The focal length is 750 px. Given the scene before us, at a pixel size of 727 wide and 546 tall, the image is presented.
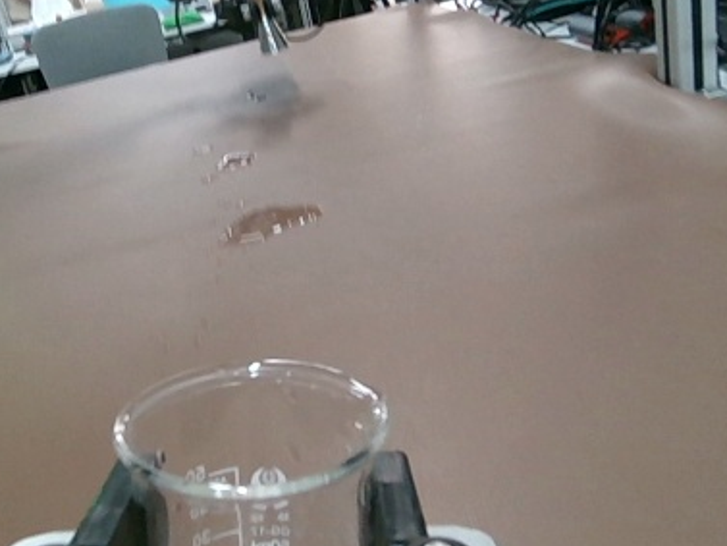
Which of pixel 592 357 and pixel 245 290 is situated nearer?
pixel 592 357

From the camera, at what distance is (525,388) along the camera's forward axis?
14.75 inches

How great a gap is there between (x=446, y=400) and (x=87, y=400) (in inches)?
8.37

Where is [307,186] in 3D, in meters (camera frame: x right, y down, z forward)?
(-0.054, -0.083, 0.708)

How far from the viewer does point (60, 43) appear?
2.44m

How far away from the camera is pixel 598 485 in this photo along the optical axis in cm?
31.1

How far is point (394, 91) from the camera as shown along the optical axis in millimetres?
1000

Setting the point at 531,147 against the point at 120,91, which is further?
the point at 120,91

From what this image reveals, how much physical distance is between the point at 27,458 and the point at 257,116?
0.70 metres

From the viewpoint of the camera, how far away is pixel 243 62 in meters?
1.48

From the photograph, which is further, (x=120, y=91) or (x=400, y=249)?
(x=120, y=91)

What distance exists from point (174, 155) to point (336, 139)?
221 mm

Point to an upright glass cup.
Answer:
(253, 492)

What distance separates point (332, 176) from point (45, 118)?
35.38 inches

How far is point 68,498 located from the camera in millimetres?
359

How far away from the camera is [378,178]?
0.69 m

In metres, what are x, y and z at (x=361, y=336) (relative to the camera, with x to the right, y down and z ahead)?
(-0.002, 0.037, 0.445)

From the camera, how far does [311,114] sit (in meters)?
0.96
